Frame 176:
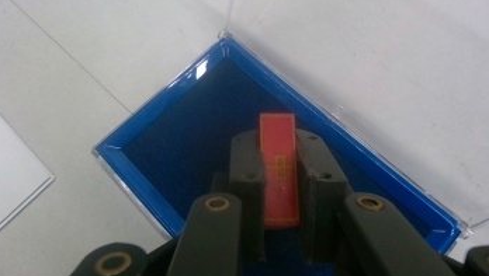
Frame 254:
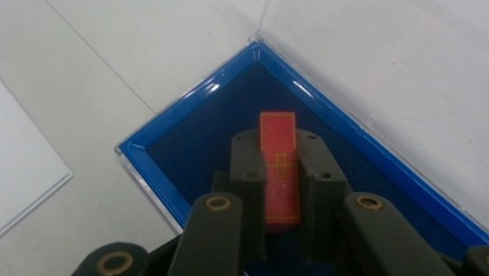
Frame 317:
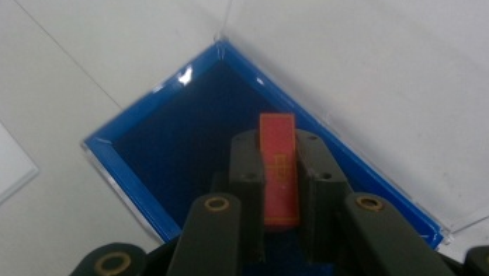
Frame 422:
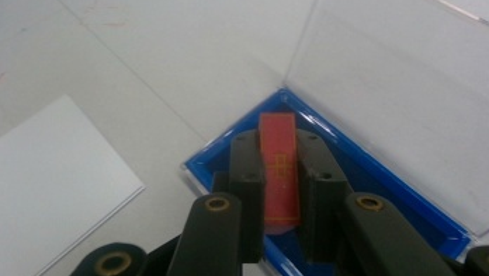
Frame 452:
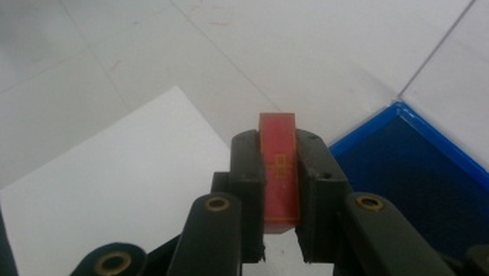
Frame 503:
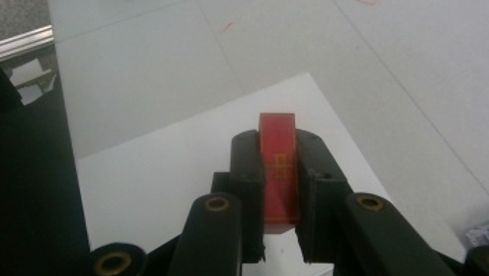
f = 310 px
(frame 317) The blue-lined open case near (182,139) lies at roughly 13.5 cm from the camera.
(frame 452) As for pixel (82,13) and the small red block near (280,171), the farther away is pixel (82,13).
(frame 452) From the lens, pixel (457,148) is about 17.7 cm away.
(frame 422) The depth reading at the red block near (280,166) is 9.1 cm.
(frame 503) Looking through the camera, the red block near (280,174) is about 9.0 cm away.
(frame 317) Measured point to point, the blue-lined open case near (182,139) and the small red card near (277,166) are 5.9 cm apart.
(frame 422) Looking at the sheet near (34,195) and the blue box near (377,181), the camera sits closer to the blue box.
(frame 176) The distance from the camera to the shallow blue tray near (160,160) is 13.3 cm.
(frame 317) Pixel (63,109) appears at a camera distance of 15.8 cm.
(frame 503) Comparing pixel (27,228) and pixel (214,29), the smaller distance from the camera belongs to pixel (27,228).
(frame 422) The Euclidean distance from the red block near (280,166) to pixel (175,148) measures 12.6 cm.
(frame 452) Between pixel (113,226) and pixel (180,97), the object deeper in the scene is pixel (180,97).
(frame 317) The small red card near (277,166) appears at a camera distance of 9.1 cm.
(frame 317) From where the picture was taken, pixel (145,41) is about 17.5 cm away.
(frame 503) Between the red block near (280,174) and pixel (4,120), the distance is 20.4 cm.
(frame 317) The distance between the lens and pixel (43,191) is 14.1 cm.
